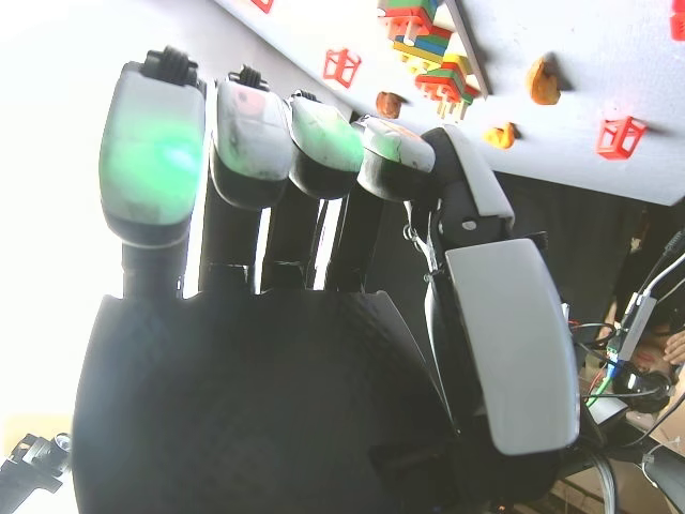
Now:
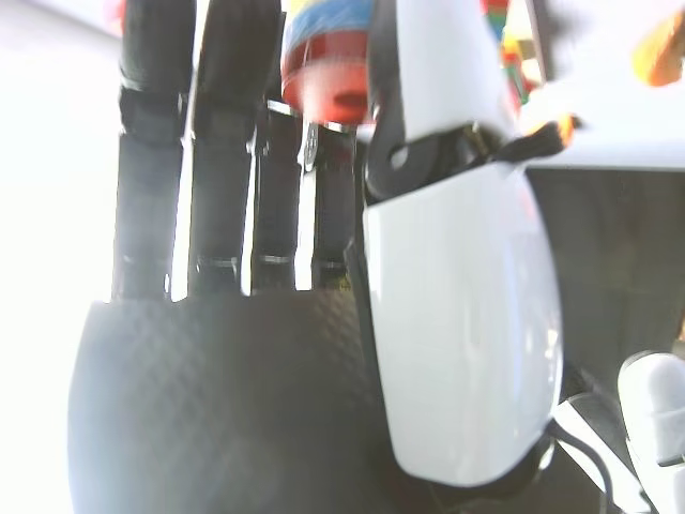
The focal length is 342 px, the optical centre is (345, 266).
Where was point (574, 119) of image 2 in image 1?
[515, 131]
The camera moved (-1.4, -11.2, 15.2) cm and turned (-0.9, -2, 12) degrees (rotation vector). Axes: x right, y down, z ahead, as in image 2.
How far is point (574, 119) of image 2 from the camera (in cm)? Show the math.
In image 1: (515, 131)
Lens distortion: too large to triangulate
Estimated depth ≈ 35.4 cm
